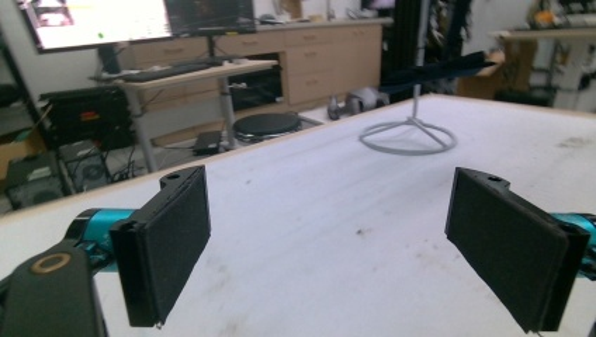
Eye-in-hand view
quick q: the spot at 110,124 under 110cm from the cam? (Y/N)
N

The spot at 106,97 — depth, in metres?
Roughly 2.29m.

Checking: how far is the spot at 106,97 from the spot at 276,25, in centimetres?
The distance is about 154cm.

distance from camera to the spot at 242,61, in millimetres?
I'd estimate 1676mm.

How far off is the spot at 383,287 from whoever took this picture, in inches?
Around 8in.

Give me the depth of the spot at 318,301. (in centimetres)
Roughly 19cm.

